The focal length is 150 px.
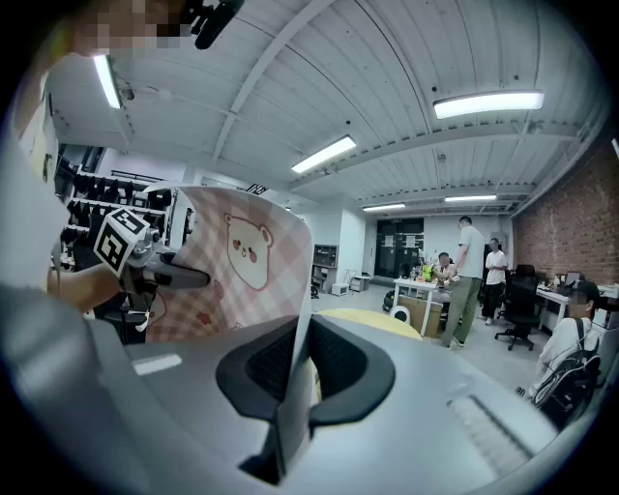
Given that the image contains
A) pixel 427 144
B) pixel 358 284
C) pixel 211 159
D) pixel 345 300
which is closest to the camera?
pixel 427 144

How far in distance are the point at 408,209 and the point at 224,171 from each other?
487.6cm

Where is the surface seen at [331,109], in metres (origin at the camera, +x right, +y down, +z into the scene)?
(0.209, -1.630, 1.381)

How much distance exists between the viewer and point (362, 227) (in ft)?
15.100

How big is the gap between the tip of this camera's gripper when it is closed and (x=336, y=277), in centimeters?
379.8

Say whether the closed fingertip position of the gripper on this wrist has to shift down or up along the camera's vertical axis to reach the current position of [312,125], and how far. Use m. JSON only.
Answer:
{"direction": "up", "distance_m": 1.691}

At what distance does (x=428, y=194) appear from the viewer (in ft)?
9.408

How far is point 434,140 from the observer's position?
1.334 meters

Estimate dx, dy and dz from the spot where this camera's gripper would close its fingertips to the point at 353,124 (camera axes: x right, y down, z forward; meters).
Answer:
(0.526, -1.647, 1.462)

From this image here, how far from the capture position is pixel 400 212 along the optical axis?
176.78 inches

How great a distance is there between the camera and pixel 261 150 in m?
2.256

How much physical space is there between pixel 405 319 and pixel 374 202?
3.184 meters

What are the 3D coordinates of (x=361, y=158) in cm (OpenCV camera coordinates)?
(78.0, -144.6, 215.1)

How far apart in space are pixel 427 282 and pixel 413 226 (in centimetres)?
329.9

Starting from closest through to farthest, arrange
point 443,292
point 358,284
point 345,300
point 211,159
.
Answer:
point 443,292
point 211,159
point 345,300
point 358,284

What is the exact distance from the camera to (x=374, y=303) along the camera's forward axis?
3043 millimetres

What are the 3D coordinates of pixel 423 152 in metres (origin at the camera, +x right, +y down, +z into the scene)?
(1.731, -1.485, 1.777)

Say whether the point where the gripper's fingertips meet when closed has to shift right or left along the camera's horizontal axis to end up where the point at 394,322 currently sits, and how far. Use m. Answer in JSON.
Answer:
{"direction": "right", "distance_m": 0.479}

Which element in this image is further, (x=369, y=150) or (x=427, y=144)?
(x=369, y=150)

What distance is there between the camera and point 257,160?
2563 millimetres

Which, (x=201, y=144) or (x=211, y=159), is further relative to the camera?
(x=211, y=159)

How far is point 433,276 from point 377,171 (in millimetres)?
2178

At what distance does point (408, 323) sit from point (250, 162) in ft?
12.818

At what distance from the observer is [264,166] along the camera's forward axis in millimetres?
2804

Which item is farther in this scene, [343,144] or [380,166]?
[380,166]

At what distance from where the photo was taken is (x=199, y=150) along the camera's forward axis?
2110mm

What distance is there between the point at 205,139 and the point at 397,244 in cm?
586.7
